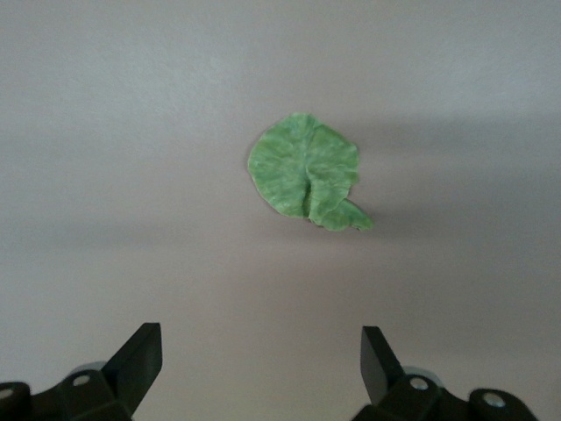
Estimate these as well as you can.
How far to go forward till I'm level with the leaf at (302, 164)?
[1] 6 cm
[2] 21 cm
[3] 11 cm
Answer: 2
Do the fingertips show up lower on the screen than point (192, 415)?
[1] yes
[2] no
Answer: 2
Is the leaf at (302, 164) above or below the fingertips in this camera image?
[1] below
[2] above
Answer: 2
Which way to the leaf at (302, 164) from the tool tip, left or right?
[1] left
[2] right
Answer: 2
